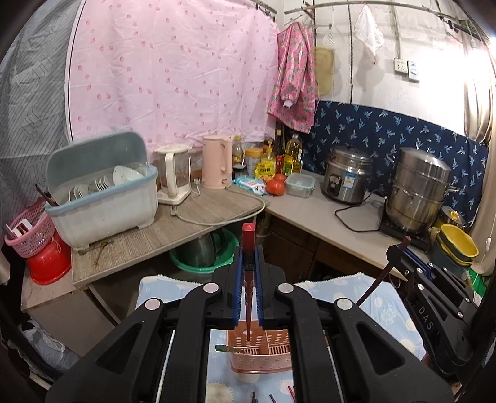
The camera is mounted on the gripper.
real distance the pink kettle at pixel x=217, y=161 to the light blue cloth at pixel x=387, y=307 (centimetres) = 86
spatial distance the dish box at pixel x=102, y=198 to the red chopstick at pixel x=249, y=231 (centimetres) = 52
far object the red chopstick vs the light blue cloth = light blue cloth
far object the pink kettle vs the dish box = pink kettle
the pink kettle physical width (centimetres) = 14
